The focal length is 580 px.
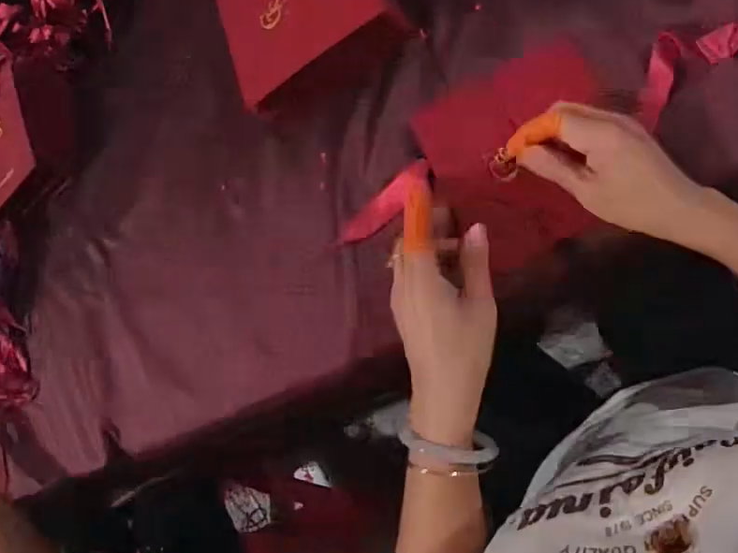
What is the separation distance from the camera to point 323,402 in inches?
59.17

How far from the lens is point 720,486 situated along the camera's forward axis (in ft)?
0.79

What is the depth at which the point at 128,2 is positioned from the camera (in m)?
0.63

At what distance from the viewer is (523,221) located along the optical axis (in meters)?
0.40

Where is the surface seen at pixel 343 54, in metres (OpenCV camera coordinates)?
(-0.028, -0.192, 0.481)

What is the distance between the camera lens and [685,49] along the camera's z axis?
1.180ft

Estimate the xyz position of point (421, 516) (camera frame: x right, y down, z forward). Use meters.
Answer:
(0.027, 0.168, 0.378)

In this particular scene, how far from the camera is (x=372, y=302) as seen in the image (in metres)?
0.45

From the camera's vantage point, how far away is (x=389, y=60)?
462 millimetres

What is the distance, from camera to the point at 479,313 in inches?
13.73

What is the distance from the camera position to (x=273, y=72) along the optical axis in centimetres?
45.6

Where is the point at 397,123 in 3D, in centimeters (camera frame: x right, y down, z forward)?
(2.1, -12.1, 44.8)
